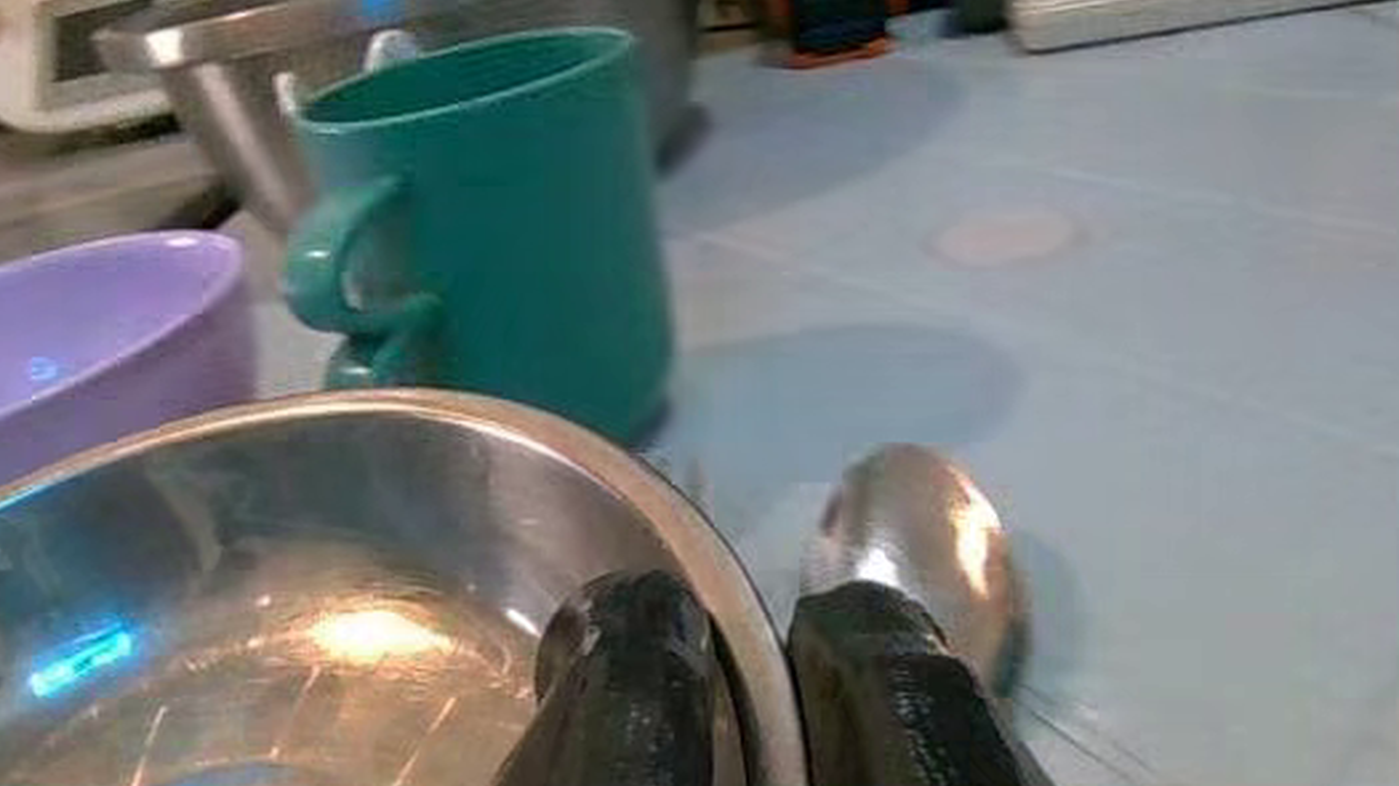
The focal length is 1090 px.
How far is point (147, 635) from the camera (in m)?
0.171
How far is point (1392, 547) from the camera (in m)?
0.196
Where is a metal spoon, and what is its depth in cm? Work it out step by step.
Location: (915, 528)
Edges: (829, 501), (1027, 604)
Size in pixels = sqrt((1027 - 829)^2 + (604 - 501)^2) = 223 px
True size: about 4.1 cm
Distance = focal length * true size / size in pixels = 1090 * 4.1 / 223 = 20.0 cm
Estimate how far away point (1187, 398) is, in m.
0.251
